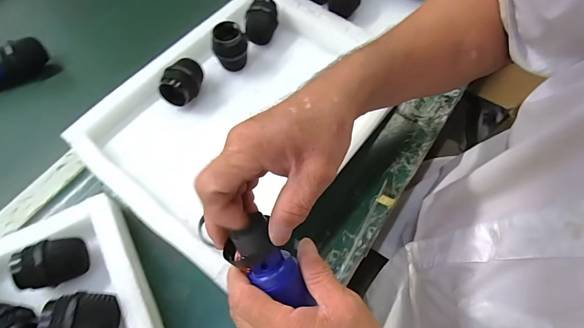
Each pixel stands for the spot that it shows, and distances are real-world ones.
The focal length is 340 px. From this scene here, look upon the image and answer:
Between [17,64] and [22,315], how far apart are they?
0.379 meters

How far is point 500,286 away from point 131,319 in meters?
0.329

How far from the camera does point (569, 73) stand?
0.849ft

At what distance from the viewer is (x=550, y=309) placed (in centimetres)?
22.0

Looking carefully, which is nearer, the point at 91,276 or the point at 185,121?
the point at 91,276

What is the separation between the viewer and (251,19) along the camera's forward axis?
1.557ft

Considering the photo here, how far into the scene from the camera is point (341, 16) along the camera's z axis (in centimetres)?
49.5

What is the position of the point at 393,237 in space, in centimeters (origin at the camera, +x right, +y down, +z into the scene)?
(14.6, 10.5, 48.4)

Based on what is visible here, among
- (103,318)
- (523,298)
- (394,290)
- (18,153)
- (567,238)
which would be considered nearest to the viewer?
(567,238)

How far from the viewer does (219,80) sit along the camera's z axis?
473 millimetres

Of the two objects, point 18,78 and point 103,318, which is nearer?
point 103,318

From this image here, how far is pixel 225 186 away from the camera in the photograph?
208 millimetres

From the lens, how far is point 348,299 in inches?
9.10

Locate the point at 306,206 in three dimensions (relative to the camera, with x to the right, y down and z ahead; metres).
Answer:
(0.010, 0.028, 0.226)

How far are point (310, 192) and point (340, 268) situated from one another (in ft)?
0.603

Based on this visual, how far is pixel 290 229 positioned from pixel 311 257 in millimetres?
40

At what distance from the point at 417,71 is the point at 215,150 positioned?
0.866ft

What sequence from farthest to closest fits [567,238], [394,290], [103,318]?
[394,290] > [103,318] > [567,238]

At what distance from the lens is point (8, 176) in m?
0.575

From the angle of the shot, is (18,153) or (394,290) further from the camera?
(18,153)

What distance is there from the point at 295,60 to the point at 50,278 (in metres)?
0.400

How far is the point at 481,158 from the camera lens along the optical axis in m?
0.432

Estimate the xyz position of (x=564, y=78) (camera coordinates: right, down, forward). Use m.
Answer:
(0.215, -0.068, 0.266)
